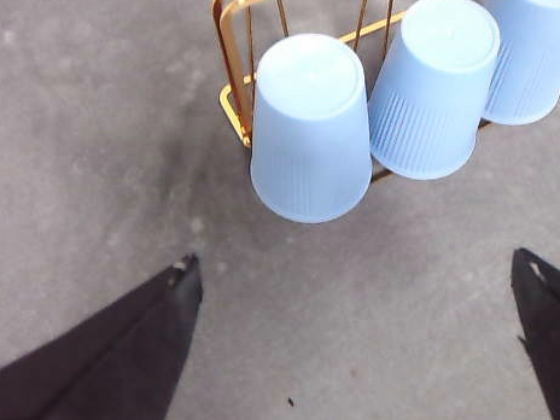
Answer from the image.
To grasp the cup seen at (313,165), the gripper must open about 2.4 in.
